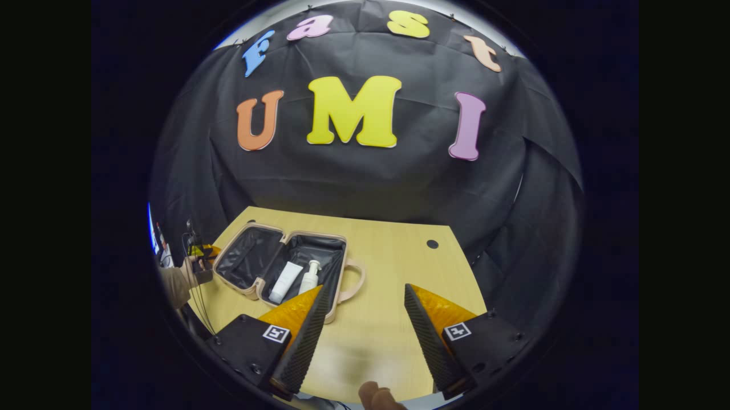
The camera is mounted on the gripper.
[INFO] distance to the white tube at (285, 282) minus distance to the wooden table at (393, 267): -13.9 cm.
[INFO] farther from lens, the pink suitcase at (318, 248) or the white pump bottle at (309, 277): The pink suitcase.
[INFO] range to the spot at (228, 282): 43.2 cm.
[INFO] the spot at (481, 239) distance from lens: 93.3 cm.
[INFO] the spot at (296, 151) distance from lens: 72.7 cm.
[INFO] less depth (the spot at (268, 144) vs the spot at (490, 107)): The spot at (490, 107).
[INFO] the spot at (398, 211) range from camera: 86.0 cm.
